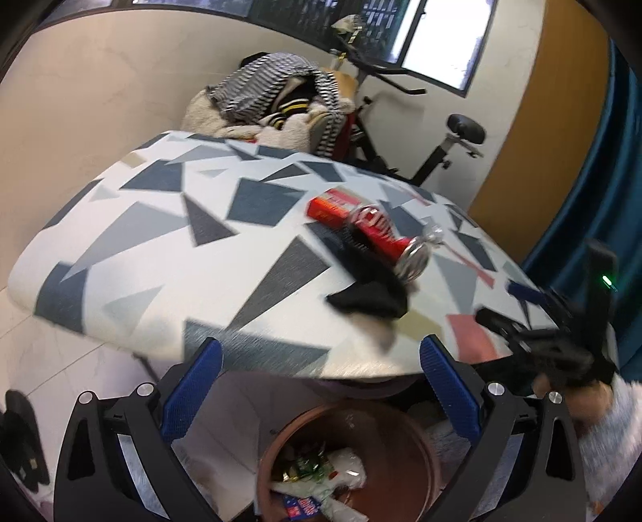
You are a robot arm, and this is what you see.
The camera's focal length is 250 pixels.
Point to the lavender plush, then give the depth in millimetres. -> I'd need a view that shows the lavender plush, and this one doesn't.
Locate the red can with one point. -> (381, 237)
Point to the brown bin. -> (395, 446)
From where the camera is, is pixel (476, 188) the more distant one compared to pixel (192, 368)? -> Yes
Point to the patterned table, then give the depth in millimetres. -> (161, 257), 209 mm
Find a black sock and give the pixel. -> (369, 293)
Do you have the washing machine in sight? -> No
